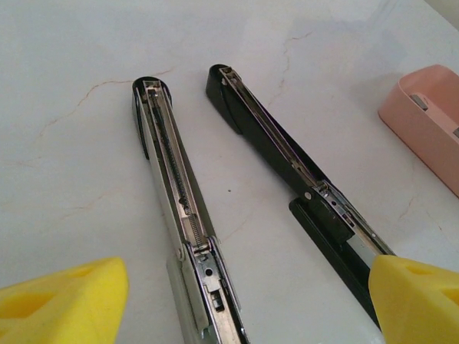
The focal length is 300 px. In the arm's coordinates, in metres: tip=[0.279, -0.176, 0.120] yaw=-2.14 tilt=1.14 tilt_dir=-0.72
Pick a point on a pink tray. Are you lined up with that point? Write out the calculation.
Pink tray: at (435, 140)
Spot straight below the gripper: (197, 321)
Error right in the image ≈ 0.222 m
Error up in the image ≈ 0.171 m
Image right, in the arm's axes = (cos(yaw), sin(yaw)) = (cos(-2.14), sin(-2.14)) = (-0.539, -0.842)
Image up, in the arm's axes = (-sin(yaw), cos(yaw)) = (0.842, -0.539)
Move = error right × image right + error up × image up = 0.222 × (-0.539, -0.842) + 0.171 × (0.842, -0.539) = (0.024, -0.279) m
New position = tip + move = (0.279, -0.176) + (0.024, -0.279) = (0.303, -0.455) m
Distance to move = √(0.024² + (-0.279)²) = 0.280 m
Lined up (within 0.02 m)? 0.280 ≥ 0.02, so no
